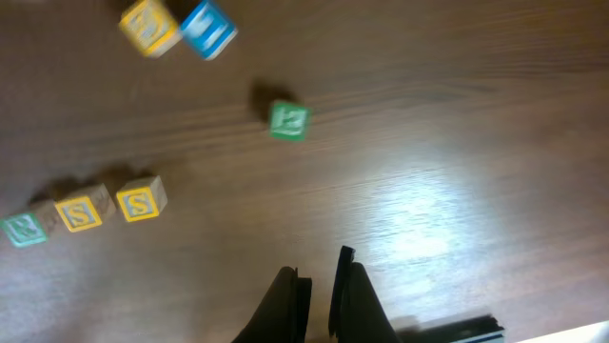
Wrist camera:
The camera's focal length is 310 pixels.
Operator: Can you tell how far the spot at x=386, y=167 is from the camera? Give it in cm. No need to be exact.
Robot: 33 centimetres
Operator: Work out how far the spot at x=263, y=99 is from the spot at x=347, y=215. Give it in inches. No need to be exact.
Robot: 6 inches
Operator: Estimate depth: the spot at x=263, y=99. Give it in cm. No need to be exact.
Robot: 29 centimetres
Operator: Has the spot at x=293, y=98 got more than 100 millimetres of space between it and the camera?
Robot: yes
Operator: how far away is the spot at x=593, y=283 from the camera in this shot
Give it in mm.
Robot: 434 millimetres
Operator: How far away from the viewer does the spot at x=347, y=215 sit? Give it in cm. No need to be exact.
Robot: 34 centimetres
